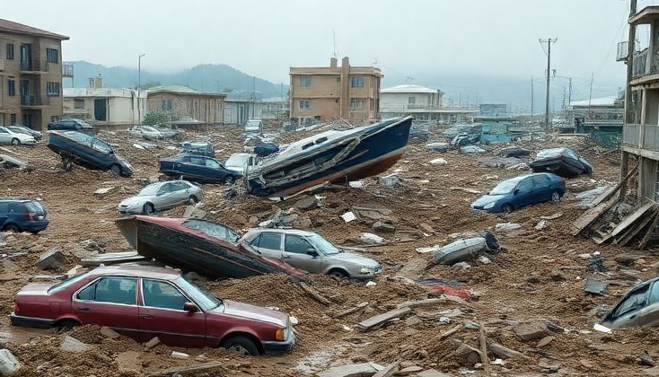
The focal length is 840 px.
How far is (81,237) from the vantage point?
951 inches

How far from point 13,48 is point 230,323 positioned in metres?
56.7

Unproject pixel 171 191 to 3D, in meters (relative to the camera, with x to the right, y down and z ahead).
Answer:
(-5.82, 0.11, 30.63)

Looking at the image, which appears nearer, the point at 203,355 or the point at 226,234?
the point at 203,355

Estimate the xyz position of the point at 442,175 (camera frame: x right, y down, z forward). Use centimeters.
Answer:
(594, -66, 4616)

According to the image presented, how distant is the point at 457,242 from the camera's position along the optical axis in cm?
2143

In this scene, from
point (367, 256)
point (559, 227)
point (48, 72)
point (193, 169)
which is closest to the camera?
point (367, 256)

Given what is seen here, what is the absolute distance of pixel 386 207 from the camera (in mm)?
29124

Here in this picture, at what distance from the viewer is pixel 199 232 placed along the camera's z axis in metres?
16.0

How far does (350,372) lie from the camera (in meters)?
11.1

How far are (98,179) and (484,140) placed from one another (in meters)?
40.6

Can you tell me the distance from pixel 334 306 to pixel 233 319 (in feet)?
14.2

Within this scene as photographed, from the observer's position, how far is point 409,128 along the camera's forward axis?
3202cm

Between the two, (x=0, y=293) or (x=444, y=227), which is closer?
(x=0, y=293)

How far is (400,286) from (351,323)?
2664 mm

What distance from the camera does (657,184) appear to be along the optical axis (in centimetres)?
2979

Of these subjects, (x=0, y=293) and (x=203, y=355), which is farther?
(x=0, y=293)

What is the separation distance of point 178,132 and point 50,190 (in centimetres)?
3750

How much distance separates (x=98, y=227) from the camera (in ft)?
86.5

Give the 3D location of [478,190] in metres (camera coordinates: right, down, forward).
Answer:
(6.62, 0.13, 38.89)

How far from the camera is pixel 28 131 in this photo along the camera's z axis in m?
51.9

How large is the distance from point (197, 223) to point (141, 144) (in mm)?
42746

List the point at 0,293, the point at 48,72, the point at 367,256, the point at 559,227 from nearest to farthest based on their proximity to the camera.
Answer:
the point at 0,293, the point at 367,256, the point at 559,227, the point at 48,72
